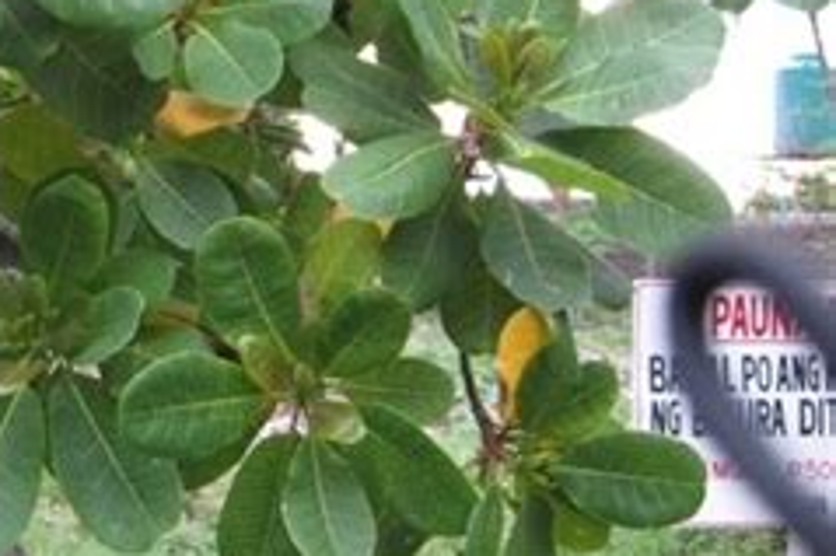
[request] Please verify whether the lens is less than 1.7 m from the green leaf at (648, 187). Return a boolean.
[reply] False
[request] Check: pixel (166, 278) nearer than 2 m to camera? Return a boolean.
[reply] False
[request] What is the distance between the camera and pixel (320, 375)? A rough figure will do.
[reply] 2.8 m
